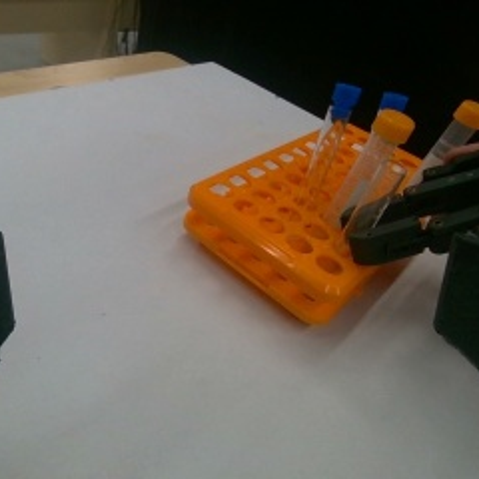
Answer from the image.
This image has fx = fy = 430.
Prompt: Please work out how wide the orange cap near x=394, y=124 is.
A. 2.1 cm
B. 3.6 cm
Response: A

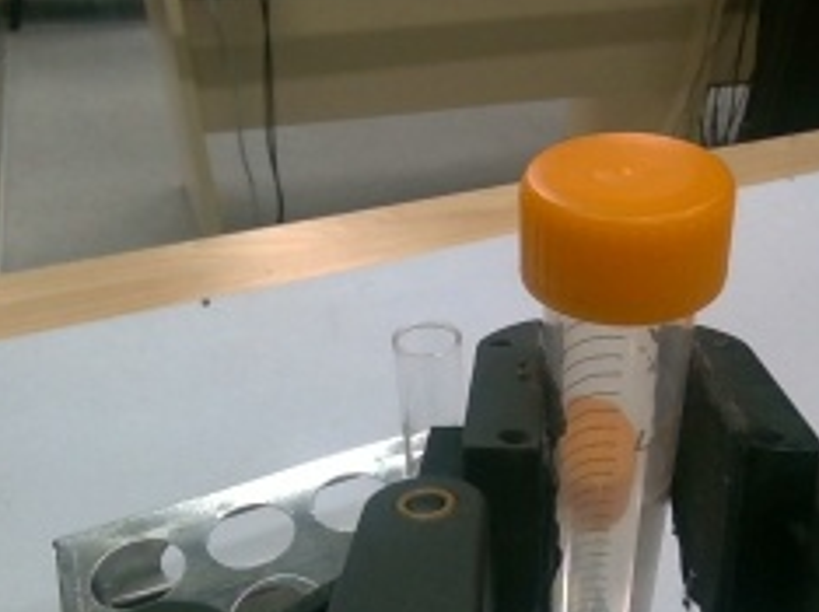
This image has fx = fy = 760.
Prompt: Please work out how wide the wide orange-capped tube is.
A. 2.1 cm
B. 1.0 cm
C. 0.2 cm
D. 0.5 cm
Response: A

